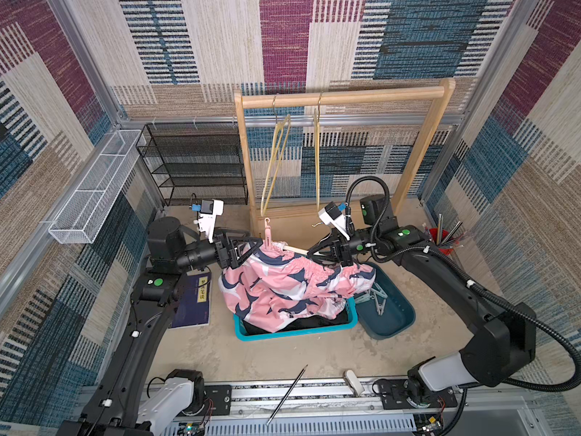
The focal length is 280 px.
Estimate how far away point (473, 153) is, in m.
0.945
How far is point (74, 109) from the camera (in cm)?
75.5
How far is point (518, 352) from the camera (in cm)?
45.1
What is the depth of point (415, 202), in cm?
123.0
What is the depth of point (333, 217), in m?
0.639
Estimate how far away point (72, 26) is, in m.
0.722
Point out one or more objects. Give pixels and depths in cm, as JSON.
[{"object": "white clothespin", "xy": [380, 307], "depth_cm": 89.8}, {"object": "thin metal rod", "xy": [300, 375], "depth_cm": 78.9}, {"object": "small white block", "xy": [351, 381], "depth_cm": 75.3}, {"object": "black wire shelf rack", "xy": [191, 164], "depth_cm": 111.6}]
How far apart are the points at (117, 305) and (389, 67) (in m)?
1.177
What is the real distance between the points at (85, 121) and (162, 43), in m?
0.317
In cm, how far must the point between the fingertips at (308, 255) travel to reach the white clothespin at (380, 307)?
37.8
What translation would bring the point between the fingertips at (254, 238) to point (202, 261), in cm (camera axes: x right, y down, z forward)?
-10.3, 4.7, -6.6
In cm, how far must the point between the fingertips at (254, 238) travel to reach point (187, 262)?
16.0
